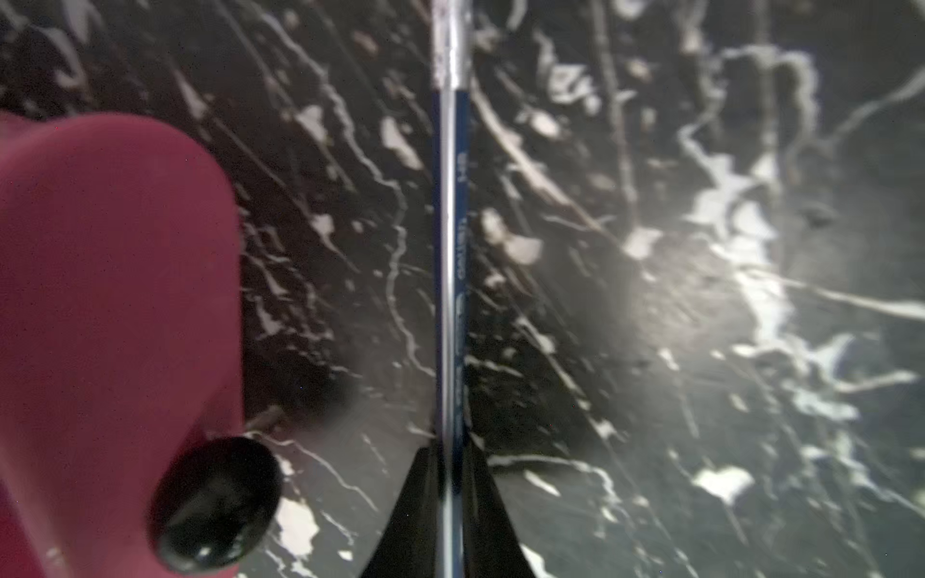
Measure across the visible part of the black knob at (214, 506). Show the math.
True size ~ 2.8 cm
Edge pixels: (162, 480), (265, 532)
Size in pixels = sqrt((265 - 162)**2 + (532 - 480)**2) = 115 px
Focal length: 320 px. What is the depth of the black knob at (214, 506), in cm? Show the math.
Depth = focal length * true size / size in pixels = 320 * 2.8 / 115 = 7.8 cm
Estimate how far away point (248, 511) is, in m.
0.082
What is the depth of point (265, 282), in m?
0.078
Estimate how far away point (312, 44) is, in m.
0.058
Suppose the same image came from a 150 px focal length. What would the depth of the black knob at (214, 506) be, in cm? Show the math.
Depth = focal length * true size / size in pixels = 150 * 2.8 / 115 = 3.7 cm
